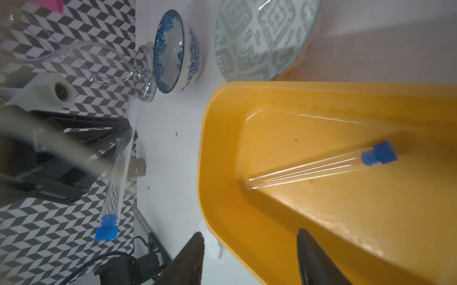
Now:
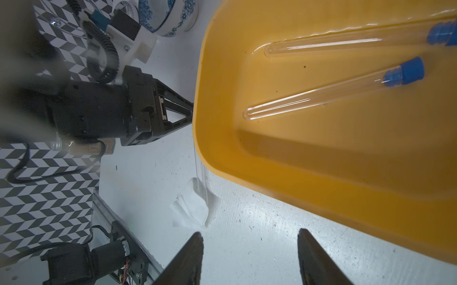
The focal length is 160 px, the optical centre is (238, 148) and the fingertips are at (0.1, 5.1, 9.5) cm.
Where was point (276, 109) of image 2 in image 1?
[272, 181]
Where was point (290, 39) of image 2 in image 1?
[283, 113]
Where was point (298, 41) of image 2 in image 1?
[289, 116]
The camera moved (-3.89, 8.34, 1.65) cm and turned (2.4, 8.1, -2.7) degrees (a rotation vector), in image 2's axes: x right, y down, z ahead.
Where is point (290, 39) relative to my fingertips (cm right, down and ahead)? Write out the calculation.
Same point in image 1: (283, 113)
Lens distortion: small
With the camera's turn undone = (283, 113) rotated by (-2.4, -8.1, 2.7) degrees = (260, 122)
Shift in y = 122 − 39 = 83 px
Pixels from centre = 122 − 148 = -26 px
Depth = (focal length × move down − pixels from centre × move ahead) ÷ shift = (160 × 8.34 − (-26) × 1.65) ÷ 83 = (1334.4 − (-42.9)) ÷ 83 = 1377.3 ÷ 83 = 16.6 cm
Right of the camera ≈ 5.3 cm
Down from the camera ≈ -10.7 cm
Offset = (right, down, depth) − fingertips = (5.3, -10.7, 16.6) − (0.1, 5.1, 9.5) = (5.2, -15.8, 7.1) cm
Between the fingers? no
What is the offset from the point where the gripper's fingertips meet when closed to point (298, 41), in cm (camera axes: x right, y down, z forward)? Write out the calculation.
Same point in image 1: (289, 116)
Lens distortion: small
With the camera's turn undone = (289, 116) rotated by (-2.4, -8.1, 2.7) degrees = (266, 126)
Shift in y = 126 − 41 = 85 px
Pixels from centre = 126 − 148 = -22 px
Depth = (focal length × move down − pixels from centre × move ahead) ÷ shift = (160 × 8.34 − (-22) × 1.65) ÷ 85 = (1334.4 − (-36.3)) ÷ 85 = 1370.7 ÷ 85 = 16.1 cm
Right of the camera ≈ 6.0 cm
Down from the camera ≈ -10.1 cm
Offset = (right, down, depth) − fingertips = (6.0, -10.1, 16.1) − (0.1, 5.1, 9.5) = (5.9, -15.2, 6.6) cm
Between the fingers? no
